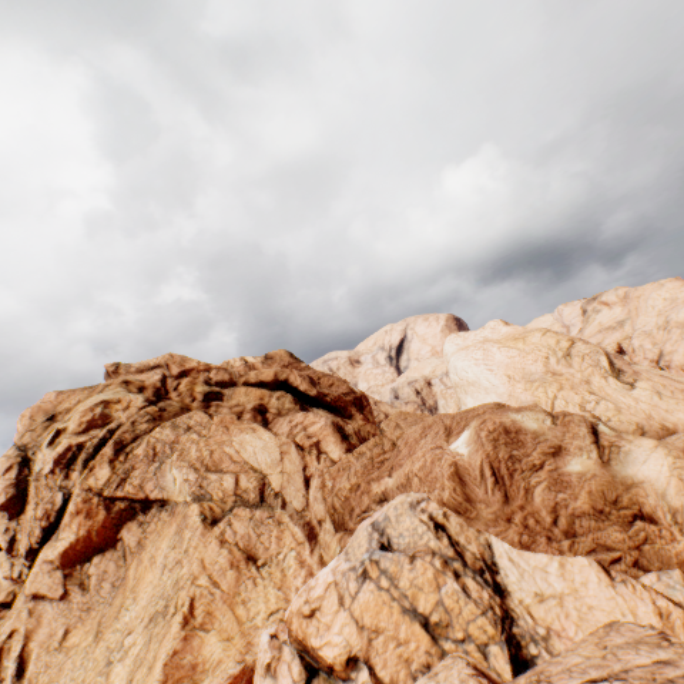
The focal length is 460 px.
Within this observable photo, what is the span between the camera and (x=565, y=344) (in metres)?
35.0

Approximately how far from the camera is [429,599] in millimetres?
22421

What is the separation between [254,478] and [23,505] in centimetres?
1486

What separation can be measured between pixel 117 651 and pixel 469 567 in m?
19.0

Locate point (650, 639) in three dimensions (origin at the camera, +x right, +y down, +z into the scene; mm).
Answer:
(4521, 4324, 6703)

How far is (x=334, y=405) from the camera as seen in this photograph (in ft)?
151

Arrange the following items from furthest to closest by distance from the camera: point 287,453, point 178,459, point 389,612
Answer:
point 287,453 → point 178,459 → point 389,612

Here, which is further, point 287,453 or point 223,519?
point 287,453

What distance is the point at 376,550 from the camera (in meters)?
24.3

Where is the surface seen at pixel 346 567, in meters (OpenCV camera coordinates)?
(0.37, 11.62, 24.62)

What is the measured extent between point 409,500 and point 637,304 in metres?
68.7

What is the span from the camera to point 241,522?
30.4 m

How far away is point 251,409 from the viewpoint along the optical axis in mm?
40060

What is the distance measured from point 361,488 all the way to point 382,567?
26.9ft

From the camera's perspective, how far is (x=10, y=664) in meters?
27.1

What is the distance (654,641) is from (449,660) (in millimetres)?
17108

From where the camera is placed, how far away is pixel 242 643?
2602 centimetres

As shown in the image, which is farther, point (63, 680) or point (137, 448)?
point (137, 448)

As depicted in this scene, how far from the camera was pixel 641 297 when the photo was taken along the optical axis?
73.5 metres

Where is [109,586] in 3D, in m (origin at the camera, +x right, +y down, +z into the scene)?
(-13.68, 14.41, 29.38)

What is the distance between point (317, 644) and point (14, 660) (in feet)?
55.6

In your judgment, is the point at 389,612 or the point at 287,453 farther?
the point at 287,453

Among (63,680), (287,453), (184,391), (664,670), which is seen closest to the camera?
(664,670)
